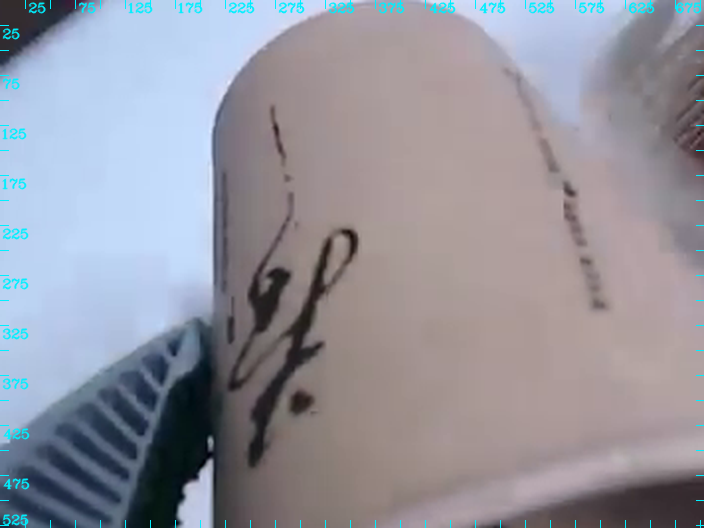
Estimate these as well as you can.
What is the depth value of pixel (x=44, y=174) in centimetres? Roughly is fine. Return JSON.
{"answer_cm": 43}
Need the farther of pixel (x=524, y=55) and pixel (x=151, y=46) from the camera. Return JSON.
{"answer": "pixel (x=151, y=46)"}
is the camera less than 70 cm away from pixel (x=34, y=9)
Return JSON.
{"answer": false}
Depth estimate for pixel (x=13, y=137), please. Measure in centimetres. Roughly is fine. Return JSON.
{"answer_cm": 44}
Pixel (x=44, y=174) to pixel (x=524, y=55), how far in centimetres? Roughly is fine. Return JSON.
{"answer_cm": 23}
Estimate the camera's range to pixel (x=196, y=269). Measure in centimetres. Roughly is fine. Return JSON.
{"answer_cm": 39}
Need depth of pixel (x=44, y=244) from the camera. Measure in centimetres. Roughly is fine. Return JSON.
{"answer_cm": 42}
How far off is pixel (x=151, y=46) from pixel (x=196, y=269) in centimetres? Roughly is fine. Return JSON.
{"answer_cm": 12}
